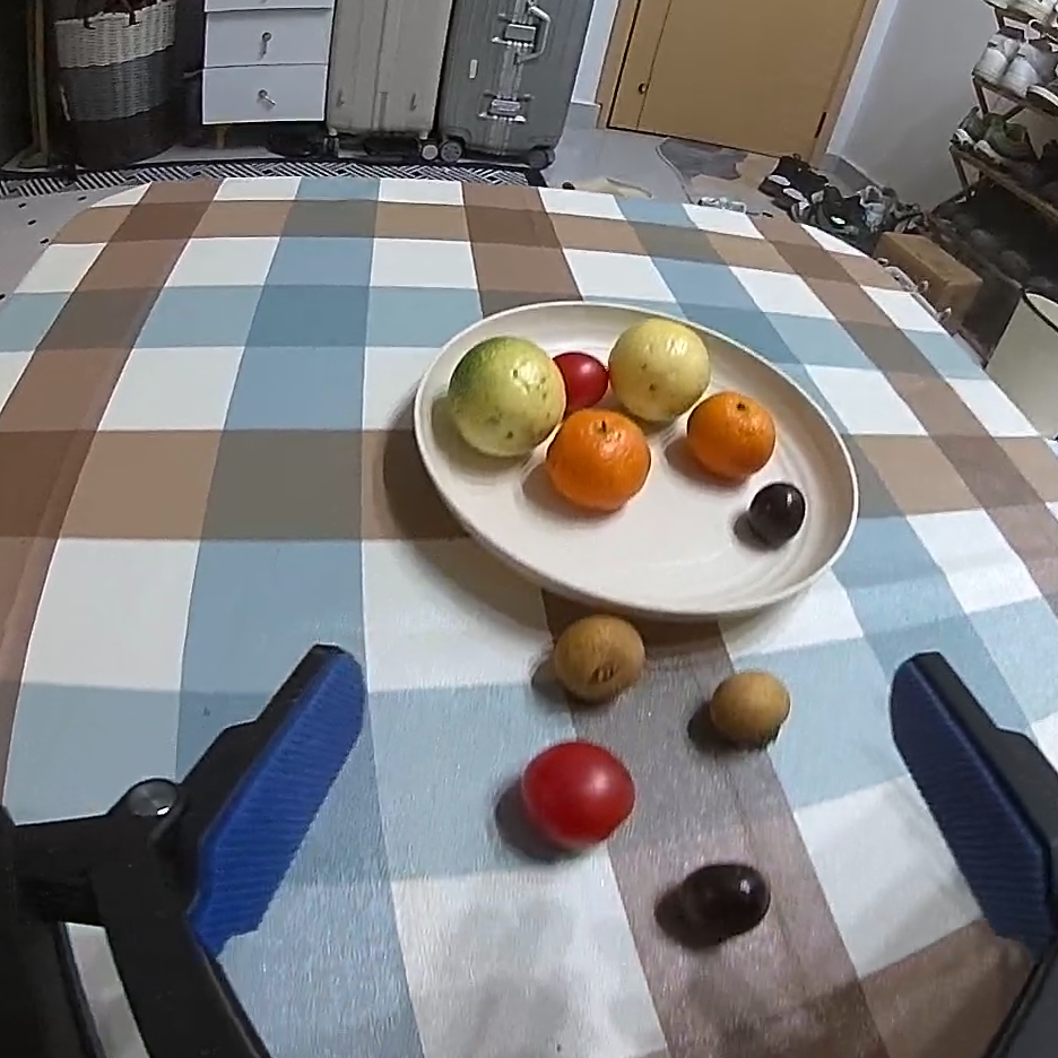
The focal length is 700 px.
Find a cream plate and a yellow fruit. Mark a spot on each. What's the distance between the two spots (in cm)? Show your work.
Cream plate: at (674, 554), depth: about 28.2 cm
Yellow fruit: at (655, 365), depth: about 30.9 cm
Gap in the image plane: about 8.1 cm
Depth gap = 30.9 - 28.2 = 2.7 cm
Distance = sqrt(gap in the image plane^2 + depth gap^2) = sqrt(8.1^2 + 2.7^2) = 8.5 cm
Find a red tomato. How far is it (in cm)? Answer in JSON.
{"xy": [573, 789], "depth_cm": 17.5}
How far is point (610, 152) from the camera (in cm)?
207.9
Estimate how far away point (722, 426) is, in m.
0.30
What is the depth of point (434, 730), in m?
0.20
